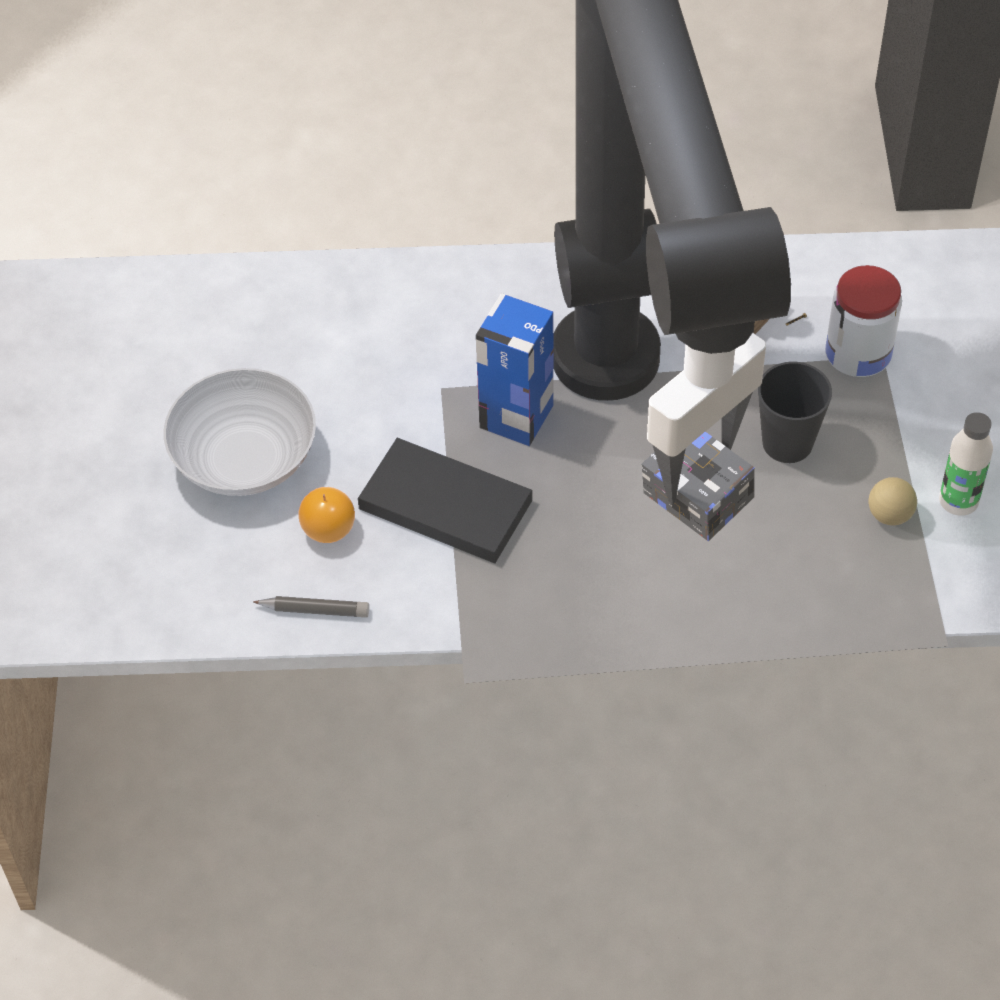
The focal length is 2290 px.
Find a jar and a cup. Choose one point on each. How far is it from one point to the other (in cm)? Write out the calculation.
Jar: at (863, 321), depth ≈ 275.6 cm
Cup: at (792, 409), depth ≈ 278.4 cm
Gap in the image plane ≈ 13.3 cm
Depth gap = 278.4 − 275.6 = 2.8 cm
Total distance = √(gap in the image plane² + depth gap²) = √(13.3² + 2.8²) = 13.6 cm
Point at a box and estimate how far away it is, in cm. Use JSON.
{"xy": [515, 369], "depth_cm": 268.1}
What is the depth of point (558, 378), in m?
2.854
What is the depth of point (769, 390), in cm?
274.6
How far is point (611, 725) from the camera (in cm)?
327.5
